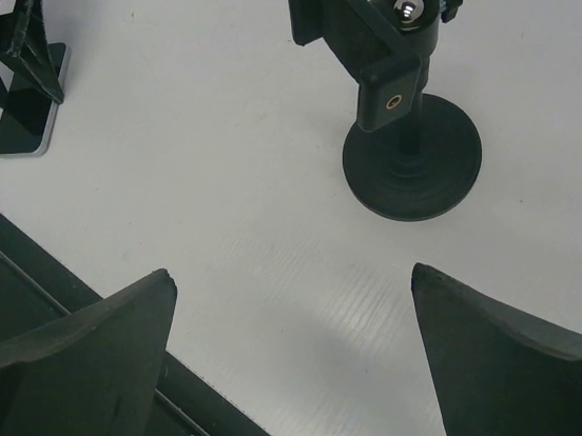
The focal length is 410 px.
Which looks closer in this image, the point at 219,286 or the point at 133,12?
the point at 219,286

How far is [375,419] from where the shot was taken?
0.297 m

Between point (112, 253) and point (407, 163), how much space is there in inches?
11.26

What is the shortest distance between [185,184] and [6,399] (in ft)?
1.129

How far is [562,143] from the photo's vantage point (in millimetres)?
317

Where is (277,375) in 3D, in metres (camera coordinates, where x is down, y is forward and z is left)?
(0.126, 0.325, 0.010)

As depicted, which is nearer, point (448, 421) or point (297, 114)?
point (448, 421)

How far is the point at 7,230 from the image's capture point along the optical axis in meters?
0.443

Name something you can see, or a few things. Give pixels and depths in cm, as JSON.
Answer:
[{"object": "clamp", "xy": [328, 17], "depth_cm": 19.3}, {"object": "phone stand", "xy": [411, 157], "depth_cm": 32.7}]

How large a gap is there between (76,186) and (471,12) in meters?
0.422

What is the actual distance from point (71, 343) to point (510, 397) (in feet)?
0.293

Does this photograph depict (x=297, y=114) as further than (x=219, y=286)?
Yes

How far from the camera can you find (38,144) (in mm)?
453

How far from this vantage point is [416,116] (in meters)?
0.283

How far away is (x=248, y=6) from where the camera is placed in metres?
0.440

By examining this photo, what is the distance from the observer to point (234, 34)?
0.434 meters

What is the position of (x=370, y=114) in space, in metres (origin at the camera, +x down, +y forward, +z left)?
(-0.044, 0.173, -0.034)

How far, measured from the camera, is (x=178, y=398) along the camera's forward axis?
34.1 centimetres
